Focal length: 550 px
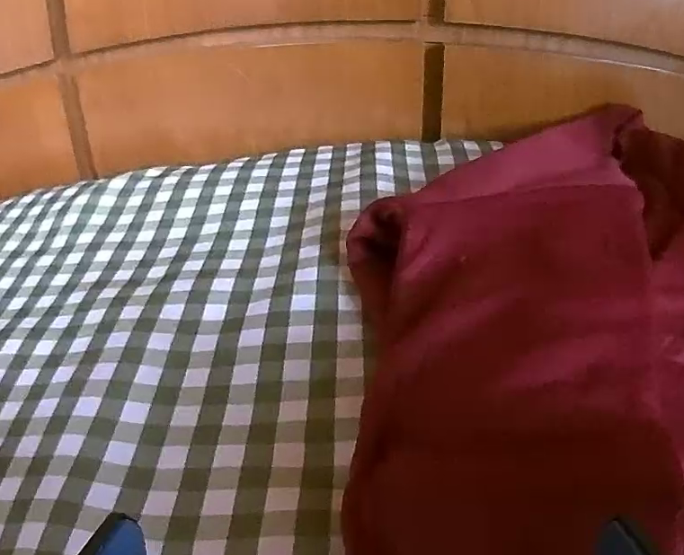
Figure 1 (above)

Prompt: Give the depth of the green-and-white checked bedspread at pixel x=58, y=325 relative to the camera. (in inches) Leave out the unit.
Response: 12.4

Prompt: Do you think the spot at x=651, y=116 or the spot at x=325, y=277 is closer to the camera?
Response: spot at x=325, y=277

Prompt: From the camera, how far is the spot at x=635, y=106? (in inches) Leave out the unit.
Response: 20.7

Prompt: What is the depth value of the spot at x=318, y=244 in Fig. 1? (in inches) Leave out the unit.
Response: 15.0

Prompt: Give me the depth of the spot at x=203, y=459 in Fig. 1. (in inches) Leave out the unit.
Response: 8.9

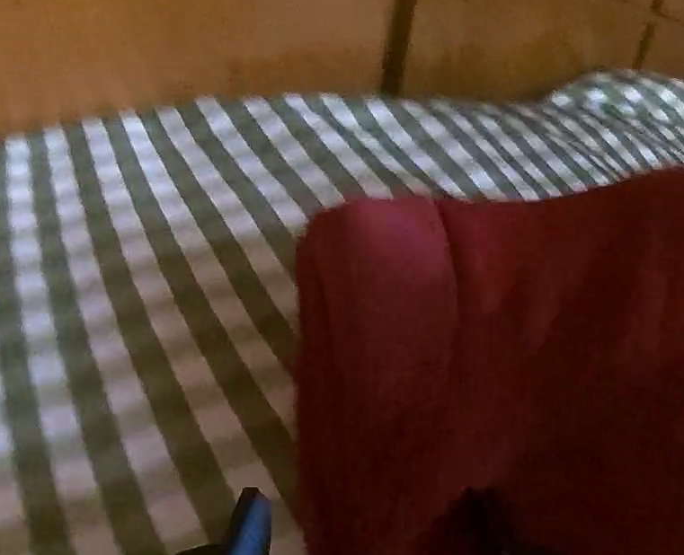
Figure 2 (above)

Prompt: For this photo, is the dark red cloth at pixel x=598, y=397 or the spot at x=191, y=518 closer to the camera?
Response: dark red cloth at pixel x=598, y=397

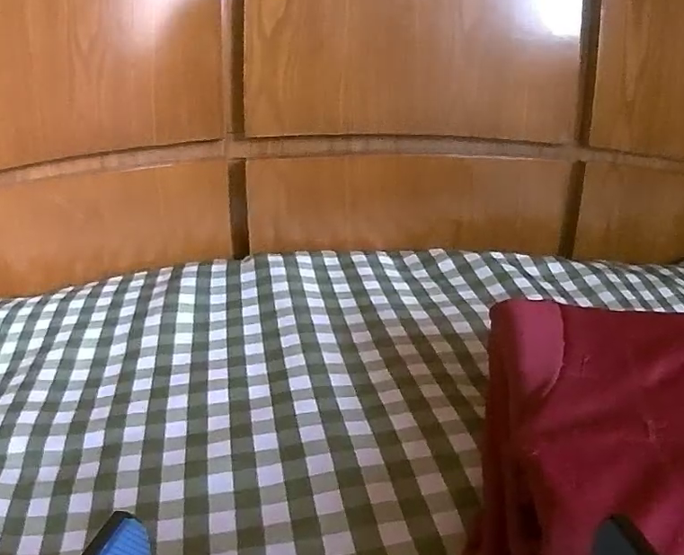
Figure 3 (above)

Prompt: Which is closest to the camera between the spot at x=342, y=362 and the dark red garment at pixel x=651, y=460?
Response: dark red garment at pixel x=651, y=460

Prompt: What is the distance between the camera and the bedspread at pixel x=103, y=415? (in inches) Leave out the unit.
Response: 14.2

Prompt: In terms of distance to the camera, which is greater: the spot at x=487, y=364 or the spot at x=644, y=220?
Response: spot at x=644, y=220

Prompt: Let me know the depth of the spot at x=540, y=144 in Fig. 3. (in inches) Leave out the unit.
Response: 24.3

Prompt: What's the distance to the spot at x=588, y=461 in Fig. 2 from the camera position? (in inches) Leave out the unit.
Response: 5.1

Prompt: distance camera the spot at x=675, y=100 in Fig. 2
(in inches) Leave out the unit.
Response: 21.5

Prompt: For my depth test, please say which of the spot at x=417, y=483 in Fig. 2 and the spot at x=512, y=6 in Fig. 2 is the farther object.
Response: spot at x=512, y=6 in Fig. 2

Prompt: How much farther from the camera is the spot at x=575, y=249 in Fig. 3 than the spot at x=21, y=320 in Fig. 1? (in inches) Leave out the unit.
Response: 14.0

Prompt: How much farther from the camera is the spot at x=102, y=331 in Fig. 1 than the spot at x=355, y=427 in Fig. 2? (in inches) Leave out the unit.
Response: 6.8

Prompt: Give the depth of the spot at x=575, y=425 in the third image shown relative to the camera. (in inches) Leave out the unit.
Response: 9.6

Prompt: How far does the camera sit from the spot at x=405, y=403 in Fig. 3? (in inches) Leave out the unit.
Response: 14.5

